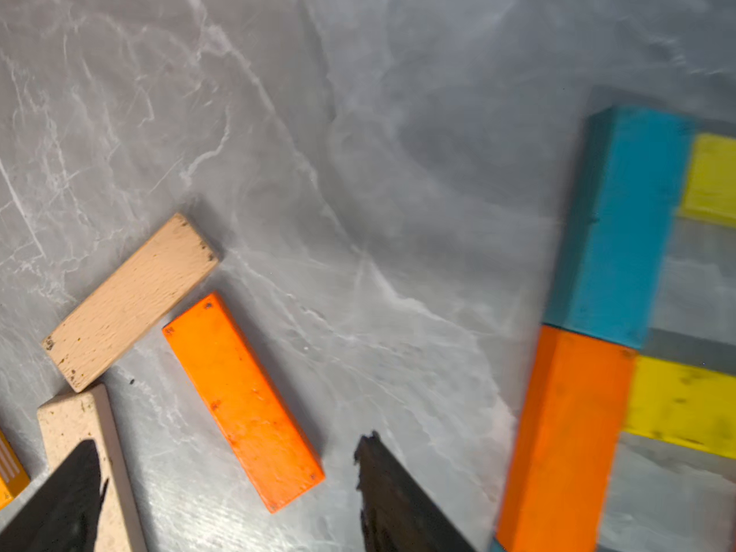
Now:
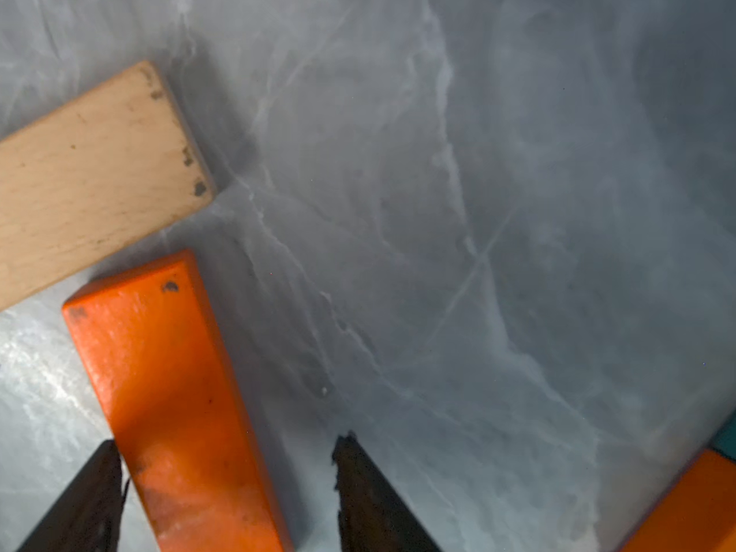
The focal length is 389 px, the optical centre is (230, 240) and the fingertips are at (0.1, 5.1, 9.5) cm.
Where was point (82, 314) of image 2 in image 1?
[172, 331]
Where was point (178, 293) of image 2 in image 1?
[214, 309]
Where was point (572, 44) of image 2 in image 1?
[367, 143]
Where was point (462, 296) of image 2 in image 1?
[361, 276]
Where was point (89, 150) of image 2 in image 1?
[161, 255]
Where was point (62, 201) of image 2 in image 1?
[154, 280]
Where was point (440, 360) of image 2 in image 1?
[362, 313]
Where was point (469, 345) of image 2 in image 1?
[375, 300]
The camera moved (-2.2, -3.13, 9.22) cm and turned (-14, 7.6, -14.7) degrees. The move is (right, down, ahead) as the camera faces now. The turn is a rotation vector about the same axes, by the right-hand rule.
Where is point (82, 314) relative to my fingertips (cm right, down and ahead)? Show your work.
Match in image 1: (172, 331)
Lens distortion: small, but non-square pixels can throw off triangulation
Estimated depth ≈ 8.5 cm
Right of the camera = (x - centre x) * depth / focal length = (82 - 230) * 8.5 / 389 = -3.2 cm
Down from the camera = (y - centre y) * depth / focal length = (314 - 240) * 8.5 / 389 = 1.6 cm
From the fingertips = (right, down, depth) - fingertips = (-3.2, 1.6, 8.5) - (0.1, 5.1, 9.5) = (-3.3, -3.5, -1.0) cm
Between the fingers? no
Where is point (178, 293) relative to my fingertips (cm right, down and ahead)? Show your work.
Match in image 1: (214, 309)
Lens distortion: small
Corrected for the turn = (214, 309) rotated by (14, -7.6, 14.7) degrees = (158, 201)
Parallax in y = 201 - 293 = -92 px
Pixels from centre = 201 - 240 = -39 px
Depth = (focal length * move down - pixels from centre * move ahead) / parallax = (389 * (-3.13) - (-39) * 9.22) / (-92) = (-1217.57 - (-359.58)) / (-92) = -857.99 / (-92) = 9.3 cm
Right of the camera = (x - centre x) * depth / focal length = (178 - 230) * 9.3 / 389 = -1.2 cm
Down from the camera = (y - centre y) * depth / focal length = (293 - 240) * 9.3 / 389 = 1.3 cm
From the fingertips = (right, down, depth) - fingertips = (-1.2, 1.3, 9.3) - (0.1, 5.1, 9.5) = (-1.3, -3.8, -0.2) cm
Between the fingers? no
